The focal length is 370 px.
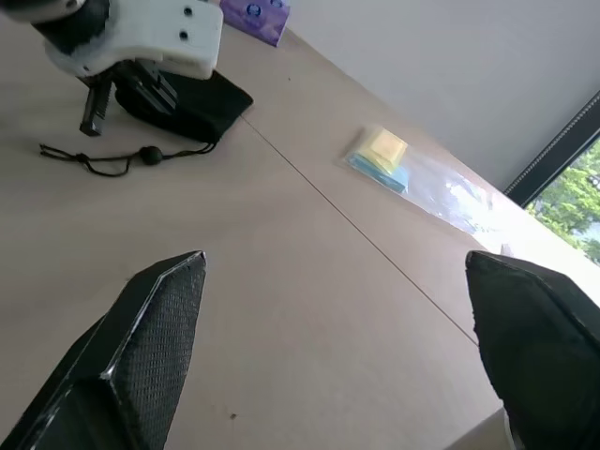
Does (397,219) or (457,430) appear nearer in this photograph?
(457,430)

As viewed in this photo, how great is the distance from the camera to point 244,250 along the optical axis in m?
0.28

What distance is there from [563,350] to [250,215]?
0.26 metres

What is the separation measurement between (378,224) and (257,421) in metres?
0.24

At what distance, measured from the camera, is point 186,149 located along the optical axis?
0.33 metres

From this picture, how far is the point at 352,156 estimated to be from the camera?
46.0 centimetres

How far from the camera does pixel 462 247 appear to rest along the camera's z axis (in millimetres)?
430

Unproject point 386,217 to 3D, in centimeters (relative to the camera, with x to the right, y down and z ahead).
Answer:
(9.8, -1.1, 40.4)

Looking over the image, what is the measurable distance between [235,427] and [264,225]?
159mm

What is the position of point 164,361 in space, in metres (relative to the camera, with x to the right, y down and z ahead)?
(-0.026, 0.026, 0.072)

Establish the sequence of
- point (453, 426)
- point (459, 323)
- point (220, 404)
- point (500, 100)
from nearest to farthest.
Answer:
point (220, 404), point (453, 426), point (459, 323), point (500, 100)

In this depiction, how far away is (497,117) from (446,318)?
70.8cm

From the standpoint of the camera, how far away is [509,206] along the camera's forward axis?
608 millimetres

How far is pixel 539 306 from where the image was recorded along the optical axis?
6.9cm

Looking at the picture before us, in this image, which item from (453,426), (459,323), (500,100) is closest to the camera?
(453,426)

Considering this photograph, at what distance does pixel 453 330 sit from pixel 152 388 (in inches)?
11.99

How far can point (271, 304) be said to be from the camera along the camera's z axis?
25.4 centimetres

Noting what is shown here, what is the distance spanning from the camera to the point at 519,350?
73 mm

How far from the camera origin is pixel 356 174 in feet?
1.45

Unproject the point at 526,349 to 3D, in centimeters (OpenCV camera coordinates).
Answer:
(4.5, 2.4, 7.1)

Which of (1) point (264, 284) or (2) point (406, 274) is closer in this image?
(1) point (264, 284)

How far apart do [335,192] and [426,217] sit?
0.13 metres

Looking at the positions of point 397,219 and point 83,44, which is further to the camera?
point 397,219
